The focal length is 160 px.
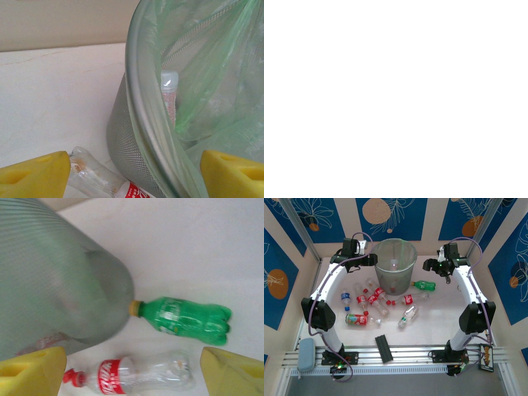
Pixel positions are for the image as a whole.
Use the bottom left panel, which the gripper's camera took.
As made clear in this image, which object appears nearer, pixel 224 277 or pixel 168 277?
pixel 224 277

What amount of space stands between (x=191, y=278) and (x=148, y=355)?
0.168 meters

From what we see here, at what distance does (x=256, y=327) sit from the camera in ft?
0.812

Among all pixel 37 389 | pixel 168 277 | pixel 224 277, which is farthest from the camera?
pixel 168 277

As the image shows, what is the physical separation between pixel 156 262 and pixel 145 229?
82 millimetres

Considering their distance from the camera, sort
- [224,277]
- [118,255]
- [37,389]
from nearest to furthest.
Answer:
1. [37,389]
2. [224,277]
3. [118,255]

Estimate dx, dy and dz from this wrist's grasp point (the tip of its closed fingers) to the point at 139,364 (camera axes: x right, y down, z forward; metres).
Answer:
(0.015, 0.095, 0.214)

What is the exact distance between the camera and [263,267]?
25.3cm

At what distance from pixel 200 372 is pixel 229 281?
0.162m

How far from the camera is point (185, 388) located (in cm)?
27.6

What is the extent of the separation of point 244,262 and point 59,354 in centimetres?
30.0

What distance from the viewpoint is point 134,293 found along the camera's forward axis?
1.128ft

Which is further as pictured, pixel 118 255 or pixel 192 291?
pixel 118 255

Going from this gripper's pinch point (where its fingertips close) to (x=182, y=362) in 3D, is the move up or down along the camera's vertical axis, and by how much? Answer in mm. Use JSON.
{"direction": "down", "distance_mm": 74}

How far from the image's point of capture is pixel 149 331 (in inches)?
12.58

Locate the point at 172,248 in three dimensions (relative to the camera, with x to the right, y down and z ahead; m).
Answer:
(0.082, -0.096, 0.319)

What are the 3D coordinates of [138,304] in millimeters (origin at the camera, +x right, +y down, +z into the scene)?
(13, 14, 292)

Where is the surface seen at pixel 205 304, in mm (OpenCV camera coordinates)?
(115, 12, 251)

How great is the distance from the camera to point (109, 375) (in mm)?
281

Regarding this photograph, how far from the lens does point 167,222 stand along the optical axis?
330 mm

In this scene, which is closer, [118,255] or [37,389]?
[37,389]

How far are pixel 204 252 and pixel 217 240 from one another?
0.095 feet

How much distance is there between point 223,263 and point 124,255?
0.648 feet

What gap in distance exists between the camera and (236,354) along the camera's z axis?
7.9cm

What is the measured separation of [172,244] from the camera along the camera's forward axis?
1.048 feet

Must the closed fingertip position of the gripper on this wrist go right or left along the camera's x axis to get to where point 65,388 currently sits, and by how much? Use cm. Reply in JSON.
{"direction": "left", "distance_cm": 16.1}

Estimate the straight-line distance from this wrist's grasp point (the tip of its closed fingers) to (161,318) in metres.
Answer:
0.166
